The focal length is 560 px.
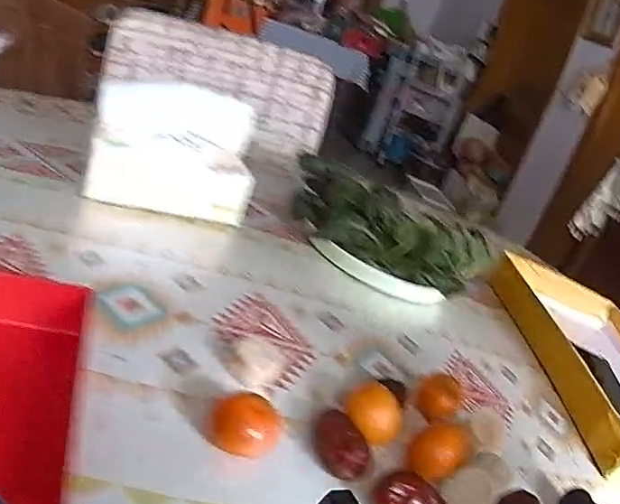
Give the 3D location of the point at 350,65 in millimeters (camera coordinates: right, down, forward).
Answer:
(258, -1004, 2896)

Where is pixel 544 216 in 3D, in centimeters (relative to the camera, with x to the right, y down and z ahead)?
(132.3, -24.1, 291.7)

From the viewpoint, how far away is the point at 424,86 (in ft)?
13.048

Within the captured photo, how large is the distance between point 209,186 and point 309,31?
2677mm

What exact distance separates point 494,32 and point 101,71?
3656 mm

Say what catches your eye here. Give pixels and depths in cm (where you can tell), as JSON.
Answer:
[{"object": "white tissue box", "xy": [165, 149], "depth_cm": 44.6}, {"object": "yellow box", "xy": [589, 359]}]

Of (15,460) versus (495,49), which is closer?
(15,460)

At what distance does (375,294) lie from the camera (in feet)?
1.620

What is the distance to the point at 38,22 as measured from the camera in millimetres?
800

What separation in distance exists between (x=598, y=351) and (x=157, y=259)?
55.1cm

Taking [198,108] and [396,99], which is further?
[396,99]

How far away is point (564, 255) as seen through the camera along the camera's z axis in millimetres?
2667

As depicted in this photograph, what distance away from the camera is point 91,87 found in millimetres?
882

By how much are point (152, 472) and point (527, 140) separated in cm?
352.8

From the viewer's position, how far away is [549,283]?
2.209 feet

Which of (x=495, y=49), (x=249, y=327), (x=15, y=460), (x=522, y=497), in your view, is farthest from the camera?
(x=495, y=49)

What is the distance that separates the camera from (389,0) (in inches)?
181.49

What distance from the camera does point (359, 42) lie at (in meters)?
2.872
